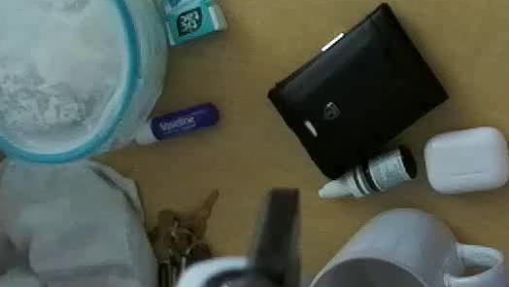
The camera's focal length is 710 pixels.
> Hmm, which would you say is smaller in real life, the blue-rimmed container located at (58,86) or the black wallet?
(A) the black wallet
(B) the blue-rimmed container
(A) the black wallet
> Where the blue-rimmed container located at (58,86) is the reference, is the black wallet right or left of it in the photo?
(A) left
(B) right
(B) right
